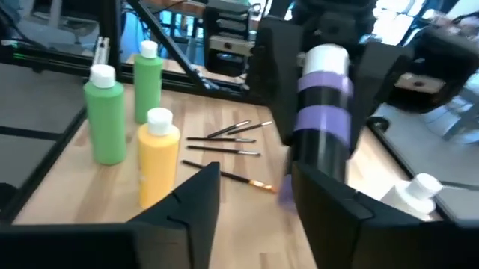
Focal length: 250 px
to point at the white cap located at x=102, y=78 how must the gripper move in left right and up down
Use centimeters.
19.1 centimeters to the left, 1.1 centimeters up

Work out how far the white cap located at x=102, y=78 is from the camera's viewpoint. Use centimeters.
~31.9 centimeters

